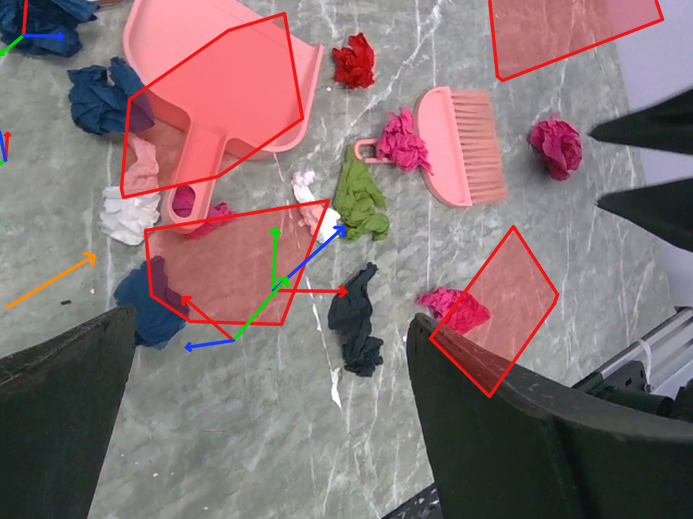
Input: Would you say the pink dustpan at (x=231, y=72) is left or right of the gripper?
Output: left
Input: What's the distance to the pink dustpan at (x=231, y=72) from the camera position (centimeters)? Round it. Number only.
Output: 36
